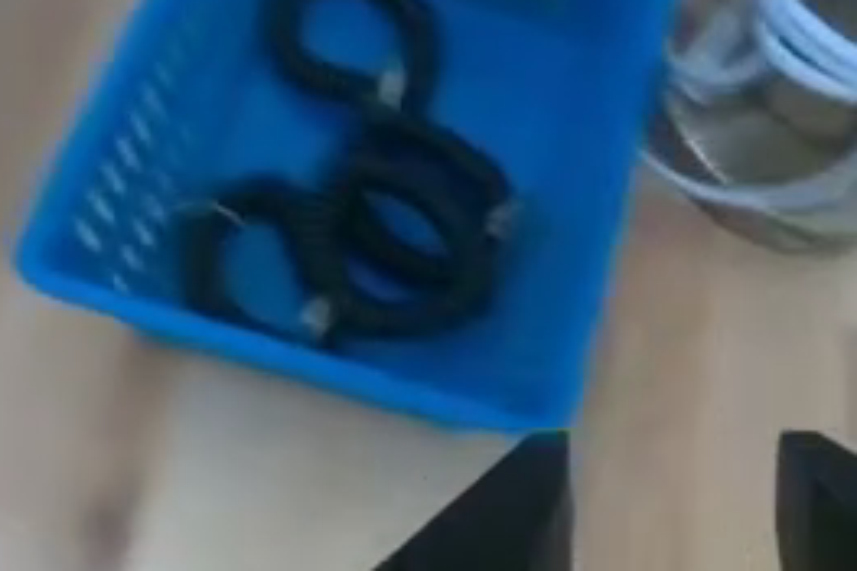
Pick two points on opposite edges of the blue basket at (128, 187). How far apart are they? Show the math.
Real span ≈ 11.3 cm
Edges: (138, 10), (624, 198)
Span in the image = √((624 − 138)² + (198 − 10)²) = 521 px
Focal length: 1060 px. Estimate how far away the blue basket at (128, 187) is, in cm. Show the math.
Distance = focal length × real span / span in the image = 1060 × 11.3 / 521 = 23.0 cm
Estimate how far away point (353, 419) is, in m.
0.265
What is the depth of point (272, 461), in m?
0.256
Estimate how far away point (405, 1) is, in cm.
30.5
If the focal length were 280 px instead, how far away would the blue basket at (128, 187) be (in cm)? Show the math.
Distance = focal length × real span / span in the image = 280 × 11.3 / 521 = 6.1 cm
